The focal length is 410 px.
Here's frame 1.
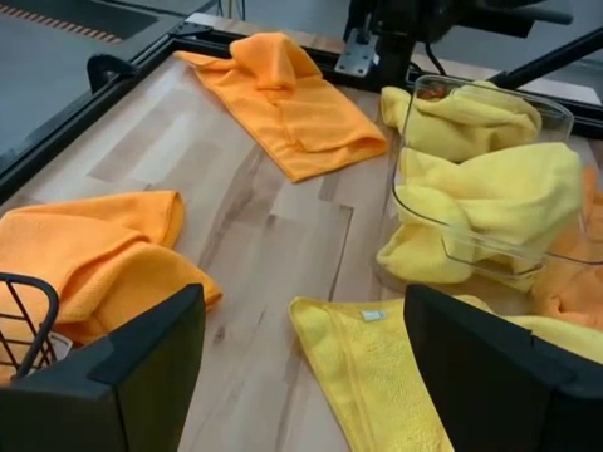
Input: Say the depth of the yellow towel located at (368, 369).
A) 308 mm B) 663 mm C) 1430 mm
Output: A)
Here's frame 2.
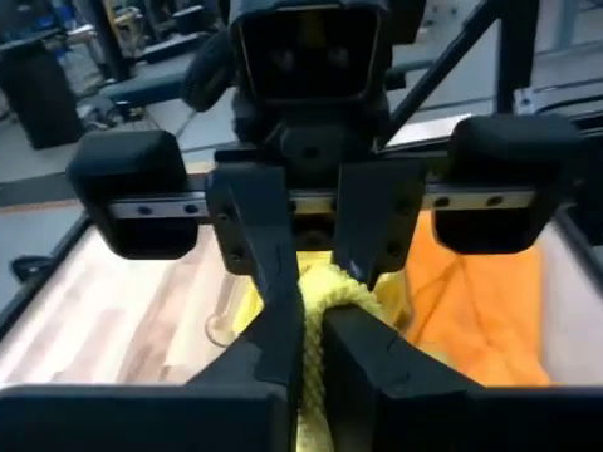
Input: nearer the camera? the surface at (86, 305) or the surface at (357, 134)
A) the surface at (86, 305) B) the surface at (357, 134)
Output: B)
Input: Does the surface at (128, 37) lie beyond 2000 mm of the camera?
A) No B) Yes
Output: A)
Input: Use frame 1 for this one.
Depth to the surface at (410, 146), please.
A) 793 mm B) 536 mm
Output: B)
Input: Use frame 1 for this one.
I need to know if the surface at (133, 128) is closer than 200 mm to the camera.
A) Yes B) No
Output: B)
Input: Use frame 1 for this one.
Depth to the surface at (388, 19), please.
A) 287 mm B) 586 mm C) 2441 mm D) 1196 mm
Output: B)
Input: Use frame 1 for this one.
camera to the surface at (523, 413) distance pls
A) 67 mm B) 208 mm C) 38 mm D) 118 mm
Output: A)
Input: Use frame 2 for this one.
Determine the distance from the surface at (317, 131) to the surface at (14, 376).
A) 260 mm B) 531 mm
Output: B)
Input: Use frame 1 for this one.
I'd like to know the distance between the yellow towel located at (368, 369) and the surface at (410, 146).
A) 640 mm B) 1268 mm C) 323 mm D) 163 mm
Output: C)
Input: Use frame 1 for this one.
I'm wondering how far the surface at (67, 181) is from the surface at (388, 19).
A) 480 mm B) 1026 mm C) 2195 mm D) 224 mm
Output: A)
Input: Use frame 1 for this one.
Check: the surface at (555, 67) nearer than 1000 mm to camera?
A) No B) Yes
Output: B)
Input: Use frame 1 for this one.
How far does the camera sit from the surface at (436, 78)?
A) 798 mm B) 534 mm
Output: B)
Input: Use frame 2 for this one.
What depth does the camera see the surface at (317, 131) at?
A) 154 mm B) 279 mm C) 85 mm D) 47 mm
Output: A)
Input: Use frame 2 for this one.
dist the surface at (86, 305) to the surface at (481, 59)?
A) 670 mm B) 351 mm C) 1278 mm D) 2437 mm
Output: A)
